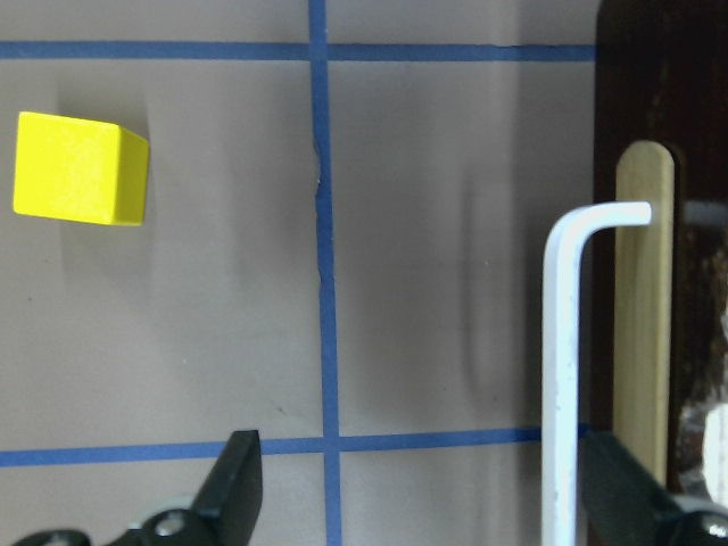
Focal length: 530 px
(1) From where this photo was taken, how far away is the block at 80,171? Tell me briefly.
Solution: Estimated at 26.5 cm.
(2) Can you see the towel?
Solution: No
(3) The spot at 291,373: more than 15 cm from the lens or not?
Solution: Yes
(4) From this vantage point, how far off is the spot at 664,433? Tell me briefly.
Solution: 21.5 cm from the camera.
